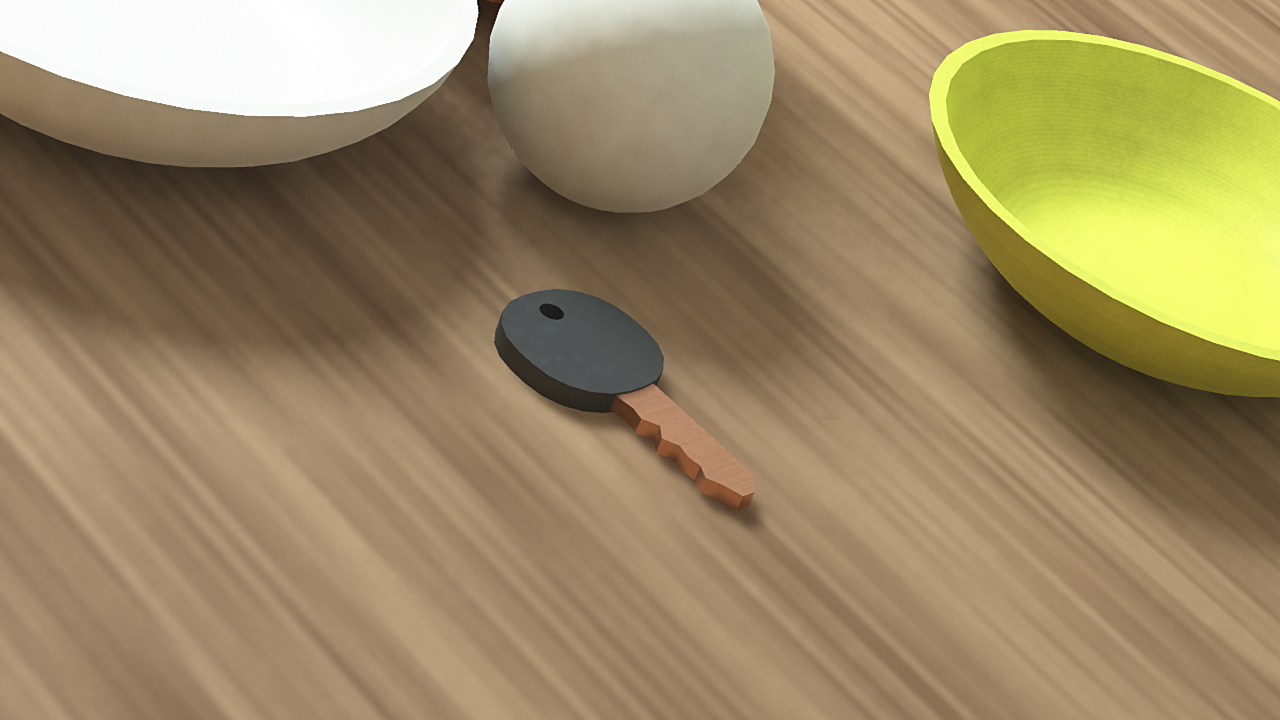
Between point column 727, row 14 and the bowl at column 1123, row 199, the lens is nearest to point column 727, row 14.
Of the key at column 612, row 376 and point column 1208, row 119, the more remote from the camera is point column 1208, row 119.
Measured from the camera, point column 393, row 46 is 48.8 cm away.
